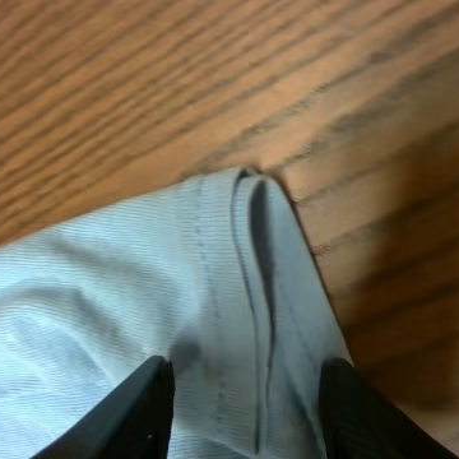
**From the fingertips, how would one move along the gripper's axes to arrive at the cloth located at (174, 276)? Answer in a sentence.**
Travel 1.8 centimetres left, 1.6 centimetres up and 1.8 centimetres forward.

